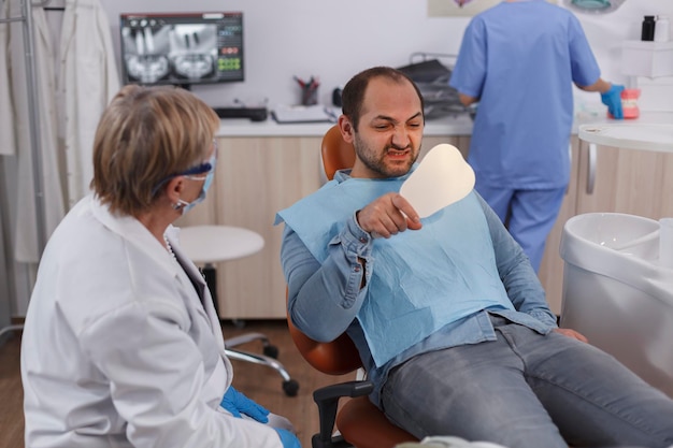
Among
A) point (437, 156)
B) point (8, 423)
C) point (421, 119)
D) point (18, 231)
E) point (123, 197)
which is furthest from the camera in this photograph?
point (18, 231)

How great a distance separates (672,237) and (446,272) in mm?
481

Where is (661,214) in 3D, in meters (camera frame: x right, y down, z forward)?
(1.21, -0.04, 3.24)

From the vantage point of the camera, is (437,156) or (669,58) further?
(669,58)

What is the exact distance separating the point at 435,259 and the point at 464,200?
0.20m

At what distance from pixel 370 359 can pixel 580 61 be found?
1.67 m

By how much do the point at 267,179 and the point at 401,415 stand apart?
69.1 inches

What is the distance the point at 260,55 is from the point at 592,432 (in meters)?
2.37

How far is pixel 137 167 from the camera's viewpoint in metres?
1.23

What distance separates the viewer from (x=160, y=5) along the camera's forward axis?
3471mm

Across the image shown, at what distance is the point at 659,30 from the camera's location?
3.32 m

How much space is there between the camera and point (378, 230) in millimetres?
1533

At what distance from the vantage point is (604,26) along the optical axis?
3482 millimetres

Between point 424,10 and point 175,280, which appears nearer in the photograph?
point 175,280

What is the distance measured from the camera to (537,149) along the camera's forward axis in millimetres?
2971

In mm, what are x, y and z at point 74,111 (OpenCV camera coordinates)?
(-943, -406, 3131)

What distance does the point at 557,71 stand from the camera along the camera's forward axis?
293 cm

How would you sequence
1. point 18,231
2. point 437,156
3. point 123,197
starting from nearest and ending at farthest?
point 123,197, point 437,156, point 18,231

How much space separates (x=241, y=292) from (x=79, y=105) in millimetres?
922

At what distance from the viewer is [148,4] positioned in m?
3.46

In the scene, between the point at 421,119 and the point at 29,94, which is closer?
the point at 421,119

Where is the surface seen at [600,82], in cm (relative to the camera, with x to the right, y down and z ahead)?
(93, -50, 305)

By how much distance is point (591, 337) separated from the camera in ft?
6.34
